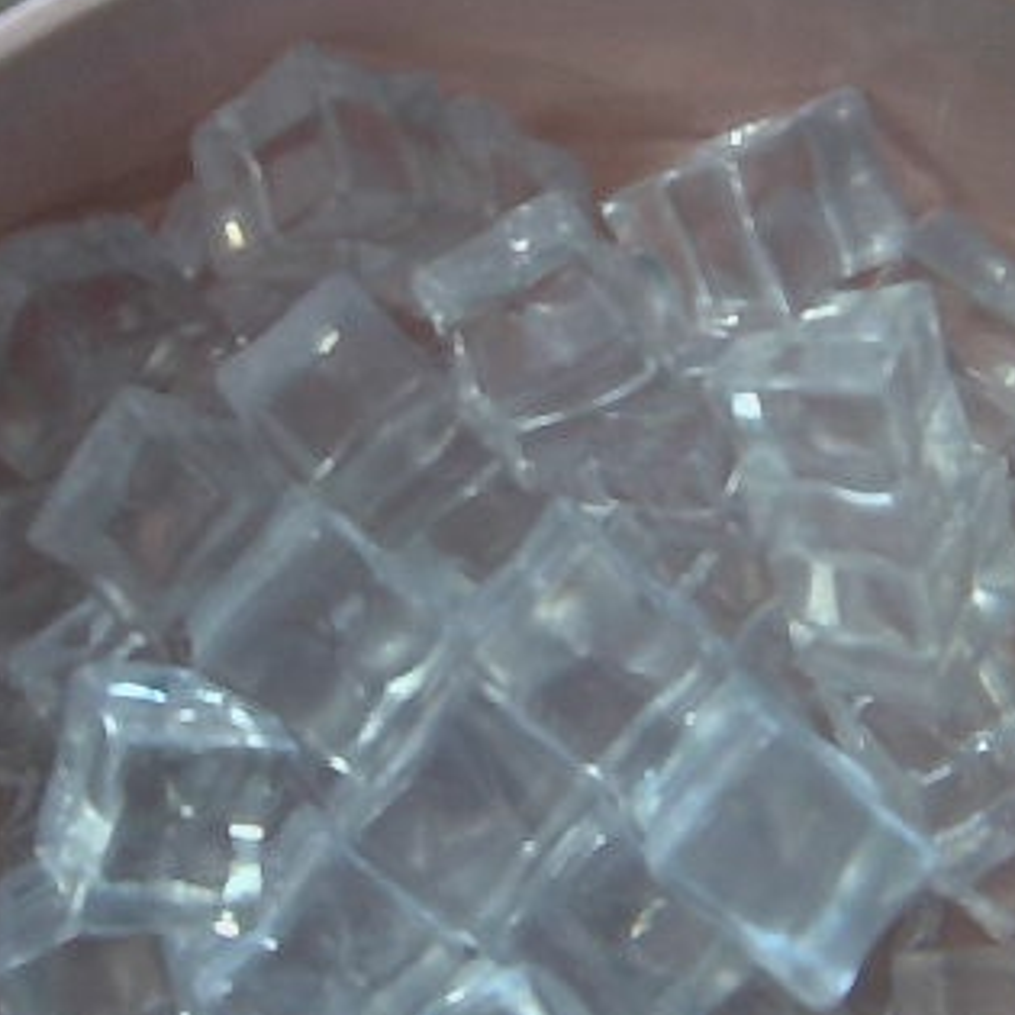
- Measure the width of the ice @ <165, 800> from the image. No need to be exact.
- 27 millimetres.
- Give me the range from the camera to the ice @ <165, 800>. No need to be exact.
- 169 millimetres.
